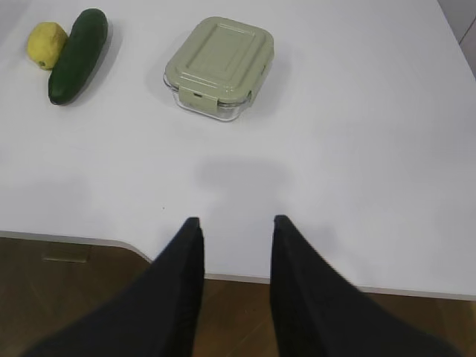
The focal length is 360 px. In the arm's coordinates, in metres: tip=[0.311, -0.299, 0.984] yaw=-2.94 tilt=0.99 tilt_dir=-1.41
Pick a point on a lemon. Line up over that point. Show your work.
Lemon: pixel (47, 40)
Spot straight below the gripper: (214, 337)
Error right in the image ≈ -0.210 m
Error up in the image ≈ 0.326 m
Image right, in the arm's axes = (cos(yaw), sin(yaw)) = (cos(-2.94), sin(-2.94)) = (-0.980, -0.200)
Image up, in the arm's axes = (-sin(yaw), cos(yaw)) = (0.200, -0.980)
Move = error right × image right + error up × image up = -0.210 × (-0.980, -0.200) + 0.326 × (0.200, -0.980) = (0.271, -0.277) m
New position = tip + move = (0.311, -0.299) + (0.271, -0.277) = (0.582, -0.576) m
Distance to move = √(0.271² + (-0.277)²) = 0.388 m
Already lined up (within 0.02 m)? 0.388 ≥ 0.02, so no
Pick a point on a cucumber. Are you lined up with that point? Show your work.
Cucumber: pixel (71, 71)
Spot straight below the gripper: (214, 337)
Error right in the image ≈ -0.175 m
Error up in the image ≈ 0.285 m
Image right, in the arm's axes = (cos(yaw), sin(yaw)) = (cos(-2.94), sin(-2.94)) = (-0.980, -0.200)
Image up, in the arm's axes = (-sin(yaw), cos(yaw)) = (0.200, -0.980)
Move = error right × image right + error up × image up = -0.175 × (-0.980, -0.200) + 0.285 × (0.200, -0.980) = (0.228, -0.244) m
New position = tip + move = (0.311, -0.299) + (0.228, -0.244) = (0.539, -0.543) m
Distance to move = √(0.228² + (-0.244)²) = 0.334 m
Lined up (within 0.02 m)? 0.334 ≥ 0.02, so no
